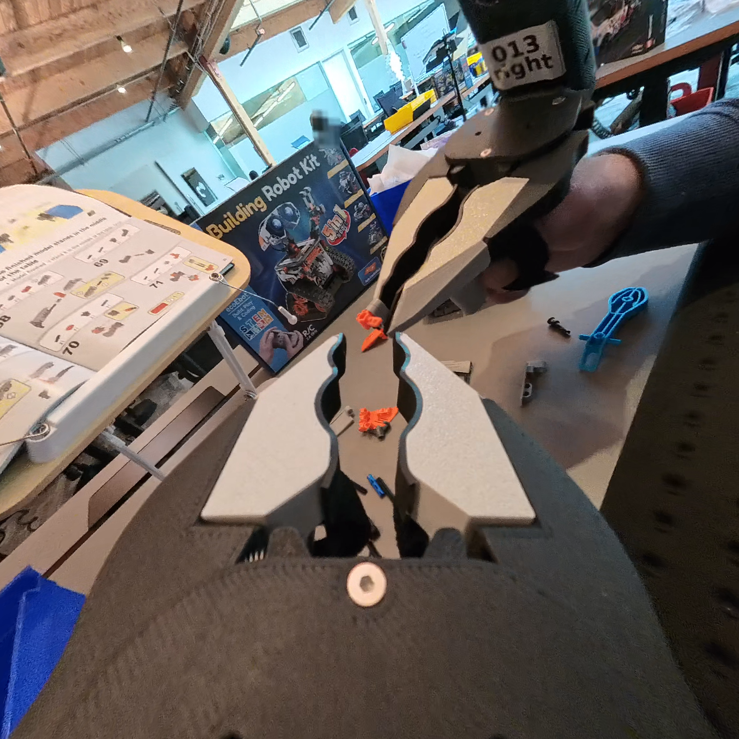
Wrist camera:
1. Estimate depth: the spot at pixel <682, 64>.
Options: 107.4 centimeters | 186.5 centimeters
107.4 centimeters
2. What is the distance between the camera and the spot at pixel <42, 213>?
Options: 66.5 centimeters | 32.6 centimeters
32.6 centimeters
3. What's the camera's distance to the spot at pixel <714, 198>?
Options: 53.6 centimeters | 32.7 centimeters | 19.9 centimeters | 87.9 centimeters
19.9 centimeters
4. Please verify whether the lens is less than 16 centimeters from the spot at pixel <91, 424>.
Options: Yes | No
No
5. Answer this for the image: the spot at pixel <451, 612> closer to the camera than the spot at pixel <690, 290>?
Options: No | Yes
Yes
